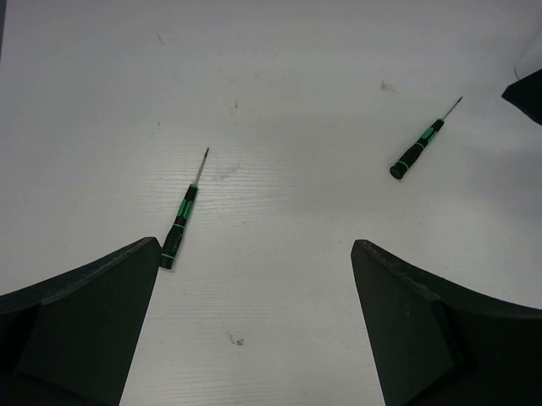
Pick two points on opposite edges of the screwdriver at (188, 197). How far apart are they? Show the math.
True size ≈ 14.5 cm
Opposite edges: (163, 267), (207, 148)
Size in the image = √((207 - 163)² + (267 - 148)²) = 127 px
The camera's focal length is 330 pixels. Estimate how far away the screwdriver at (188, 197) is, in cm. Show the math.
Depth = focal length · true size / size in the image = 330 · 14.5 / 127 = 37.7 cm
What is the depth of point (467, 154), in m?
0.404
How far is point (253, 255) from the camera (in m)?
0.369
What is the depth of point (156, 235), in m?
0.367
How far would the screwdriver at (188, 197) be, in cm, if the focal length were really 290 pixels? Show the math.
Depth = focal length · true size / size in the image = 290 · 14.5 / 127 = 33.1 cm
